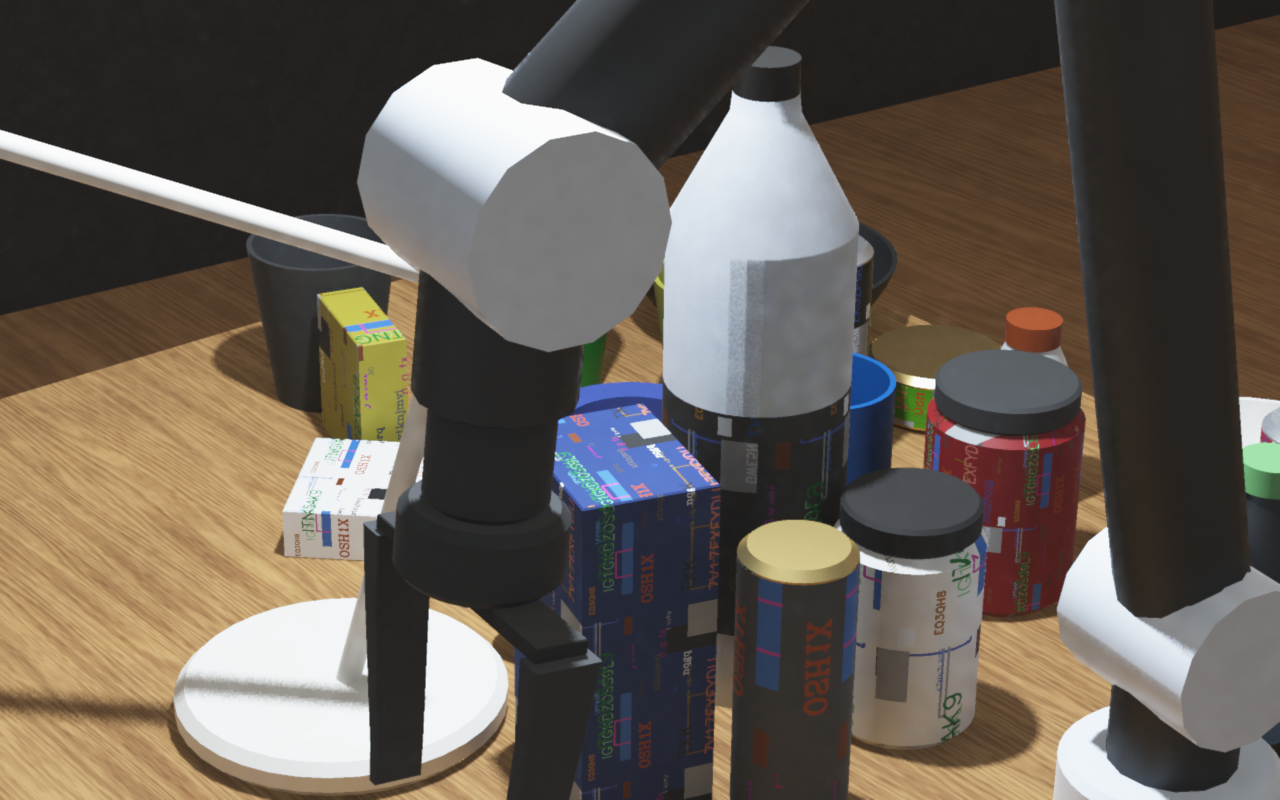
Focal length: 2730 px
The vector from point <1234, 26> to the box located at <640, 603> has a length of 4.30 meters.
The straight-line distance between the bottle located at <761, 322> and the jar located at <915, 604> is 0.15 meters.
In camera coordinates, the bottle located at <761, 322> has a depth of 1.21 meters.
